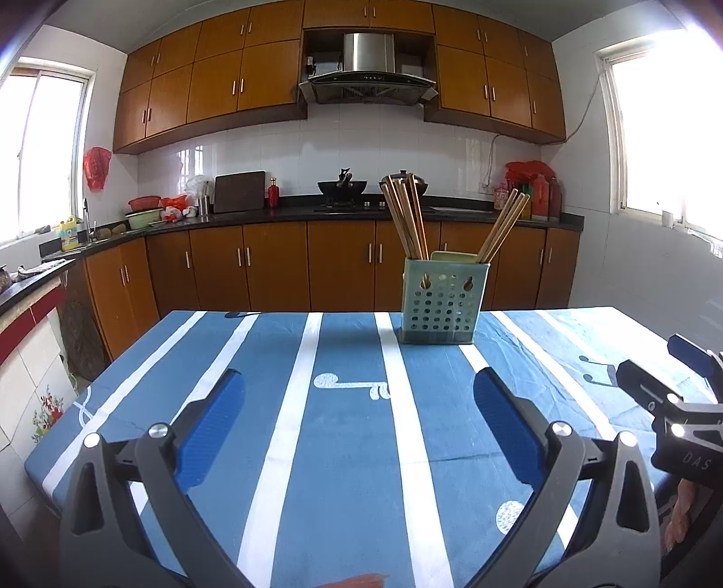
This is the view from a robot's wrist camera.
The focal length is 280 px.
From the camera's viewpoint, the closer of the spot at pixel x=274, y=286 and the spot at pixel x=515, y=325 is the spot at pixel x=515, y=325.
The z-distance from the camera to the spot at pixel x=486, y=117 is 4.7 feet.
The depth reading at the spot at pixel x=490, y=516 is 0.5 feet.
